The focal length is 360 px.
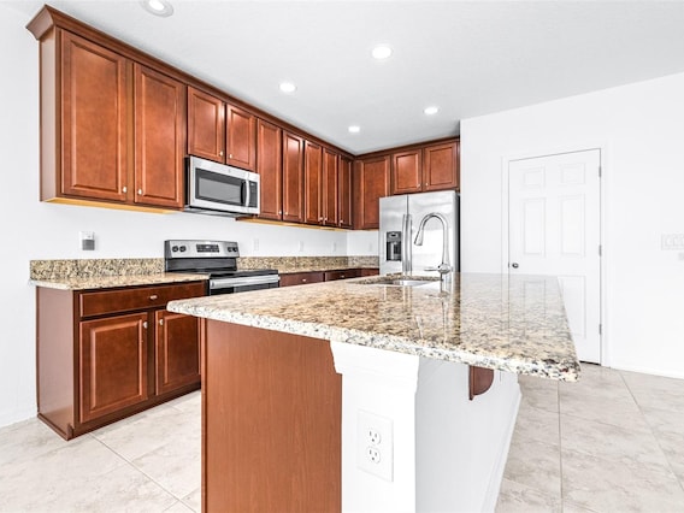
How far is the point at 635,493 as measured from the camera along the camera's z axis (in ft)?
4.90

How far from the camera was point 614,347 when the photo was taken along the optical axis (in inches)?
122

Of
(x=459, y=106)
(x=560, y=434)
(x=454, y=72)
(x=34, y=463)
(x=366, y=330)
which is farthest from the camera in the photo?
(x=459, y=106)

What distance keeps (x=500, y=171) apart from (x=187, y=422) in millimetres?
3397

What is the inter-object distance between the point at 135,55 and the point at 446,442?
2.82 meters

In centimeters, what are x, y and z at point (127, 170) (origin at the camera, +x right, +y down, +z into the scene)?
(-141, -56, 233)

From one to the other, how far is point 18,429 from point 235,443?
6.25ft

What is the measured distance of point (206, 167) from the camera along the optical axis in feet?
9.08

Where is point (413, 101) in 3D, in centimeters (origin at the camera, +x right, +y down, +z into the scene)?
(65, -140, 327)

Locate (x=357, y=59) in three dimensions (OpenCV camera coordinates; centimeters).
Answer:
(10, -140, 256)

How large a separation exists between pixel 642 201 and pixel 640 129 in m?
0.59

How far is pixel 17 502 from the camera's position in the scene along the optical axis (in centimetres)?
140

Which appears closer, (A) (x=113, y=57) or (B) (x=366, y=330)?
(B) (x=366, y=330)

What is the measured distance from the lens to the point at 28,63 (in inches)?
84.3

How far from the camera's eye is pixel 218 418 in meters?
1.01

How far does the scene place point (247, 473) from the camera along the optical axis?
957 millimetres

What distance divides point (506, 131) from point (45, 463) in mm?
4152

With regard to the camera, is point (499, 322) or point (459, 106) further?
point (459, 106)

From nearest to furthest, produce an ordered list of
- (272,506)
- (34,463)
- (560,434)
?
(272,506) → (34,463) → (560,434)

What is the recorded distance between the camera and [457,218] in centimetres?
383

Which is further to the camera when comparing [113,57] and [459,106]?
[459,106]

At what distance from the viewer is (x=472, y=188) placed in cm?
374

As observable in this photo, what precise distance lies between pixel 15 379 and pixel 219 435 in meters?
1.94
